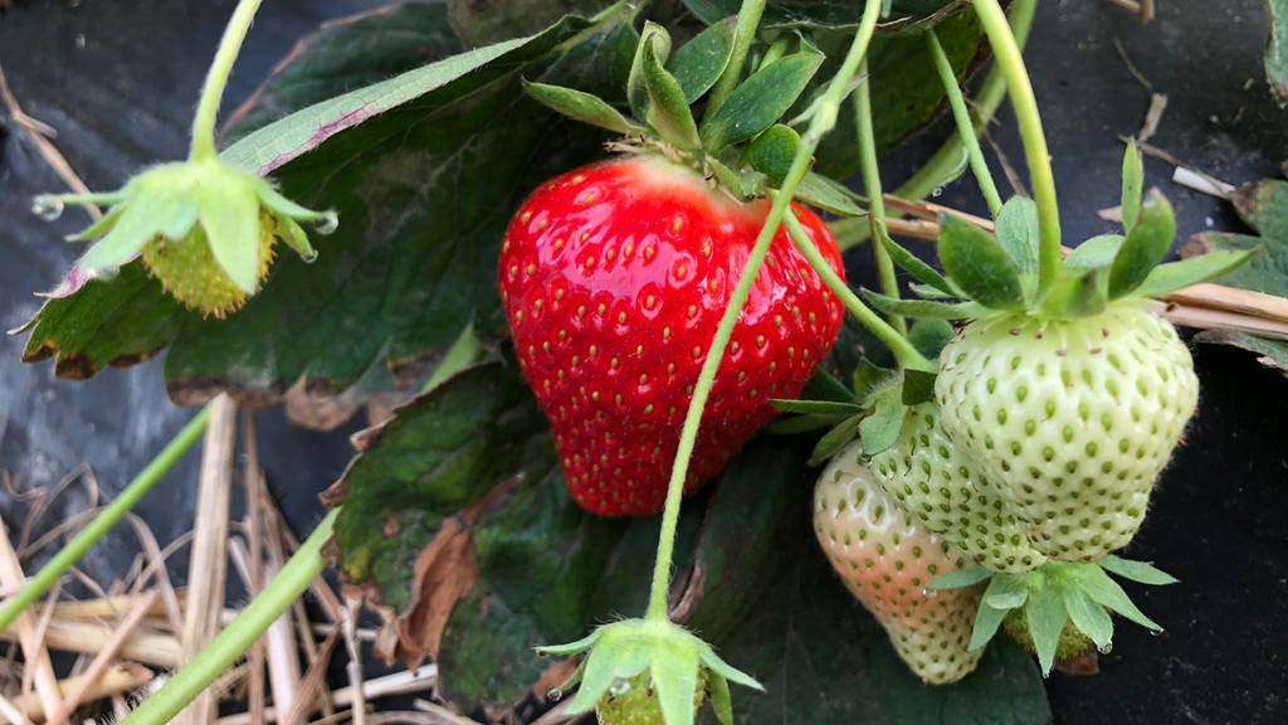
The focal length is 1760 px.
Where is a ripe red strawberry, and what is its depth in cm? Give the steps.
Location: (653, 322)
Edge pixels: (643, 157), (660, 509)
Size in the image = √((660 − 643)² + (509 − 157)²) = 352 px
Real size ≈ 4.2 cm
Distance from the camera = focal length × real size ÷ size in the image = 1760 × 4.2 ÷ 352 = 21.0 cm
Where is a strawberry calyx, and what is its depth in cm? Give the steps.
Location: (1076, 278)
Edge pixels: (867, 291), (1253, 252)
Size in the image = √((1253 − 867)² + (291 − 252)²) = 388 px
Real size ≈ 3.9 cm
Distance from the camera = focal length × real size ÷ size in the image = 1760 × 3.9 ÷ 388 = 17.7 cm
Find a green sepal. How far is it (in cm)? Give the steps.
Location: (582, 107)
Edge pixels: (523, 84), (644, 132)
Size in the image = √((644 − 523)² + (132 − 84)²) = 130 px
Real size ≈ 1.5 cm
Distance from the camera = focal length × real size ÷ size in the image = 1760 × 1.5 ÷ 130 = 20.3 cm
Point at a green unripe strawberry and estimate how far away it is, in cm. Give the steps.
Location: (1069, 419)
Edge pixels: (984, 319), (1146, 507)
Size in the image = √((1146 − 984)² + (507 − 319)²) = 248 px
Real size ≈ 2.5 cm
Distance from the camera = focal length × real size ÷ size in the image = 1760 × 2.5 ÷ 248 = 17.7 cm
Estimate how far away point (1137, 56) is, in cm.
25.4
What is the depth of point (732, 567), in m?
0.229
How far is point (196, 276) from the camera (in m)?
0.186
